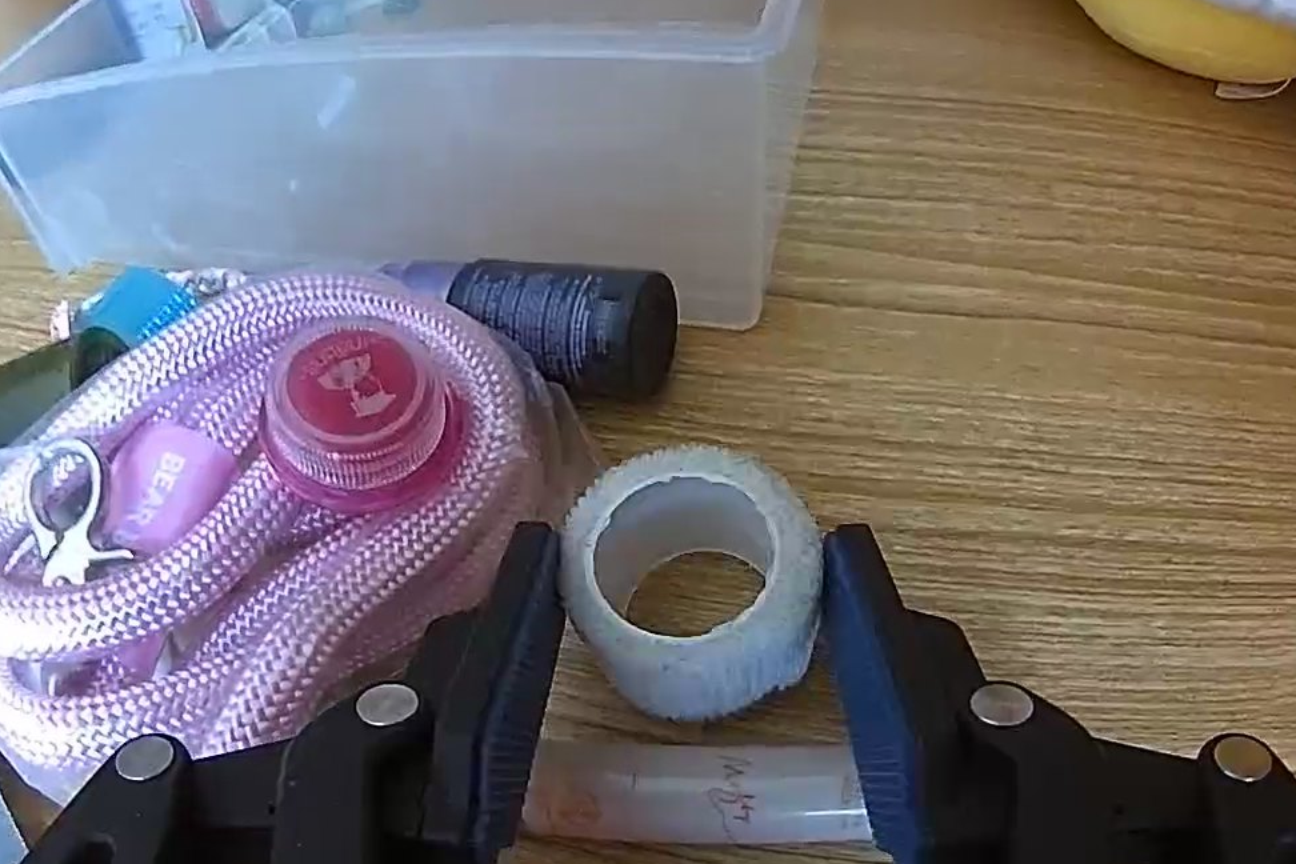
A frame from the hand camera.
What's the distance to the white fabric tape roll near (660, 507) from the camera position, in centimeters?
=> 13.0cm
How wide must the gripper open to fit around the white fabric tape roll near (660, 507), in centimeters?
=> 3.7cm
